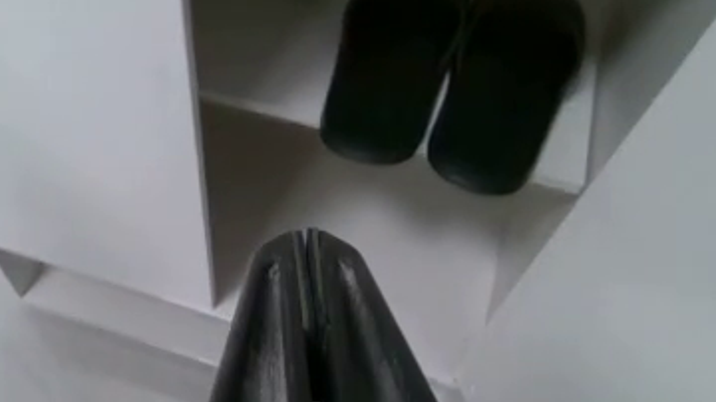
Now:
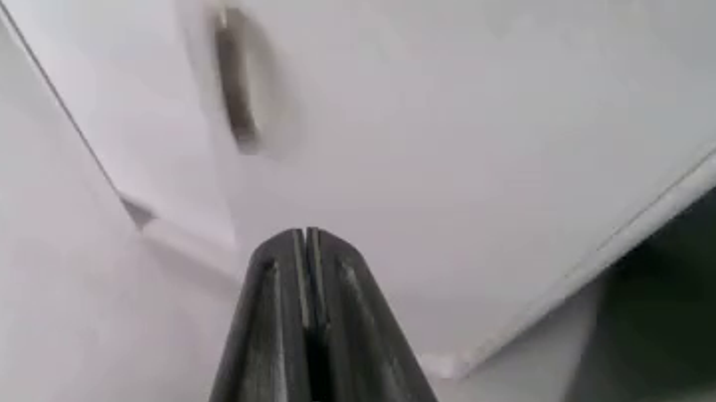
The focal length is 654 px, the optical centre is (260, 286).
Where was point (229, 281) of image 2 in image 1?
[144, 353]
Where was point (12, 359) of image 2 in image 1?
out of view
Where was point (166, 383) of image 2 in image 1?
out of view
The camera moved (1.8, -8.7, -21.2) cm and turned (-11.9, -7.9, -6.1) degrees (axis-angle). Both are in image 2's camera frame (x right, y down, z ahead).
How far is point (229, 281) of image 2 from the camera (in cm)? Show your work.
In image 1: (144, 353)
Lens distortion: small
With the camera's turn undone = (144, 353) rotated by (11.9, 7.9, 6.1) degrees = (236, 209)
Disparity in y = 209 - 281 = -72 px
Pixels from centre = 209 - 286 = -77 px
Depth = (focal length · move down - pixels from centre · move ahead) / disparity = (654 · (-8.7) - (-77) · (-21.2)) / (-72) = (-5689.8 - 1632.4) / (-72) = -7322.2 / (-72) = 101.7 cm
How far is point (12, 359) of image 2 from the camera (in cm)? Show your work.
In image 1: out of view, so can't triangulate
Depth by eye ≈ 105.7 cm
